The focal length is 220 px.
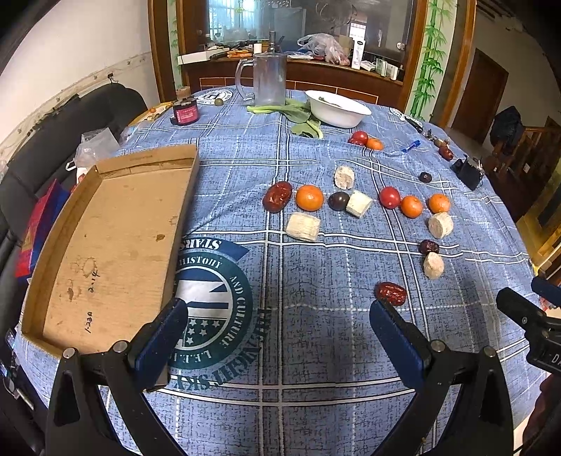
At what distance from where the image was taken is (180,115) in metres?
0.391

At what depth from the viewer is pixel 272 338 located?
0.543 ft

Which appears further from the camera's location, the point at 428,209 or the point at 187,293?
the point at 428,209

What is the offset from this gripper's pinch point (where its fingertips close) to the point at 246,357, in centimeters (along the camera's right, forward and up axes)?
(-2.7, 2.4, -6.4)

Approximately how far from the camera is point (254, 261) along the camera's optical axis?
208mm

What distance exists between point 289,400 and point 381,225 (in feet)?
0.722

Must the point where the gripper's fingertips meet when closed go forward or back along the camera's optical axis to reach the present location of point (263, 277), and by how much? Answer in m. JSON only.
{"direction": "forward", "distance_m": 0.070}

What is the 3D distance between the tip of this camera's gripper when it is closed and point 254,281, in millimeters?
70

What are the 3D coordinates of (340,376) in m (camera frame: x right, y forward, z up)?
(0.050, 0.144, -0.115)

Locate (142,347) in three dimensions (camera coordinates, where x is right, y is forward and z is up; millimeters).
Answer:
(-52, 61, -42)

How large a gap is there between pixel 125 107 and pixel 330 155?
1265 mm

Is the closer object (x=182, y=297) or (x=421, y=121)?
(x=182, y=297)

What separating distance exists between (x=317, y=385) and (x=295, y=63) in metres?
1.084

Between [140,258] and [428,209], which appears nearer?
[140,258]

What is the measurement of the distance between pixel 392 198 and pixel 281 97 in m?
0.369

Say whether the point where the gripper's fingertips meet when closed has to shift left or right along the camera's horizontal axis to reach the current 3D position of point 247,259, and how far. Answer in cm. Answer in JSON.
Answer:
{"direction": "left", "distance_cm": 3.1}

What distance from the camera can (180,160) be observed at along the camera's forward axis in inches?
11.37

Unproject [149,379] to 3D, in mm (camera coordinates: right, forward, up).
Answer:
(-49, 57, -54)

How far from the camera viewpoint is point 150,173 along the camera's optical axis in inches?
11.39

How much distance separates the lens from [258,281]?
0.645 feet

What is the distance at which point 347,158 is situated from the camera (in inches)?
12.42

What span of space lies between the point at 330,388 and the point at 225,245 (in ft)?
0.557

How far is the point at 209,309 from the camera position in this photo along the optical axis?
177 mm

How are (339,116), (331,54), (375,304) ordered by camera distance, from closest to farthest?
(375,304), (339,116), (331,54)

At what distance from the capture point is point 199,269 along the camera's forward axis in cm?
20.2

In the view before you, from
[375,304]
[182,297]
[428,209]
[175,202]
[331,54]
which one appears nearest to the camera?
[375,304]

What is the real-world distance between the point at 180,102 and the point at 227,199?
1.060 feet
